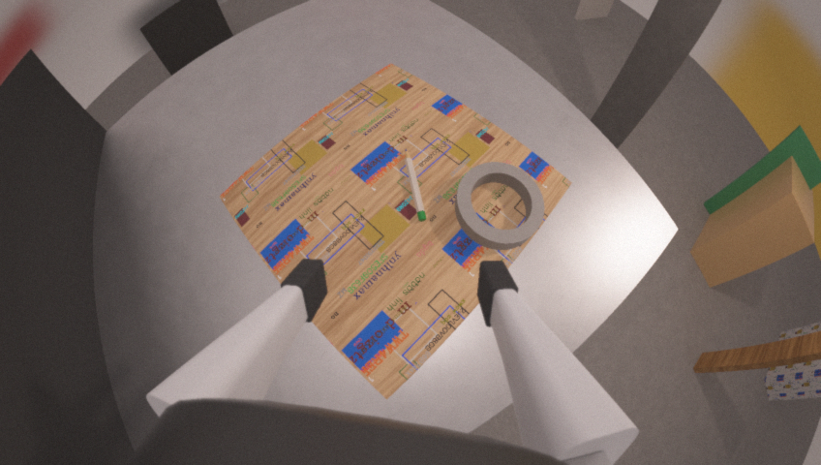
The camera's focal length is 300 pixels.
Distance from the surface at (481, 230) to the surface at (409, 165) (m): 0.127
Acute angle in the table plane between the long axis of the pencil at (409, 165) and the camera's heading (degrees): 7
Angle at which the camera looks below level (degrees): 69
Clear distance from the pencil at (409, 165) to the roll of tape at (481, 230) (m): 0.037
